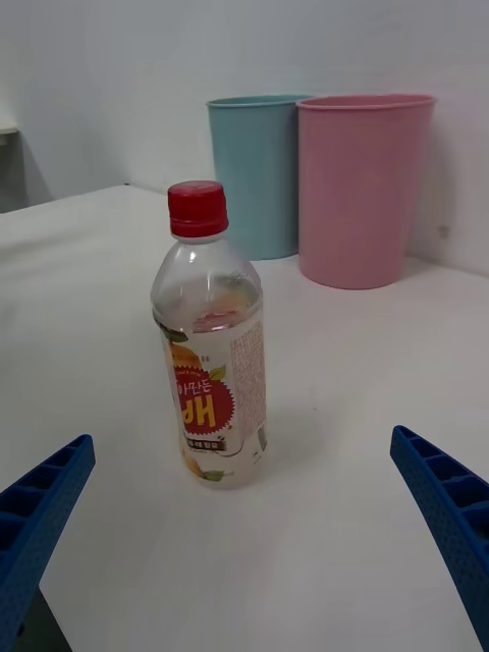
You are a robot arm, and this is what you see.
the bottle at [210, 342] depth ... 8.8 in
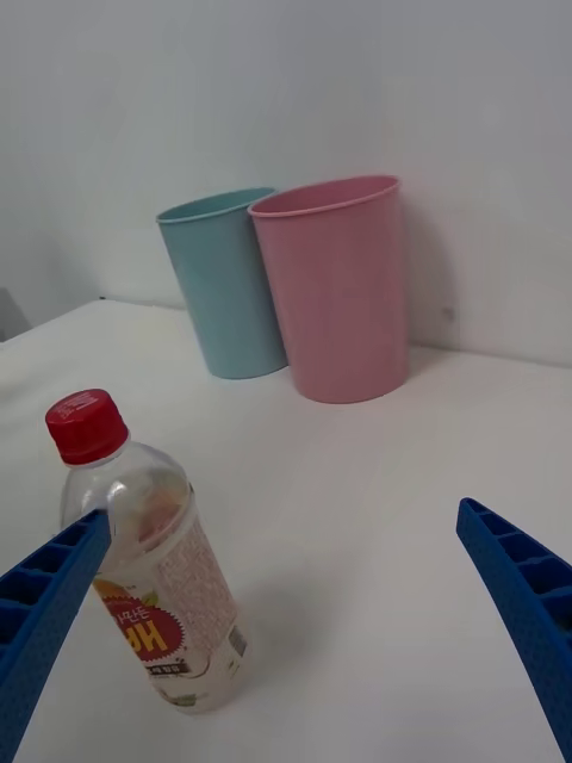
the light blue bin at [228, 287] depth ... 23.0 in
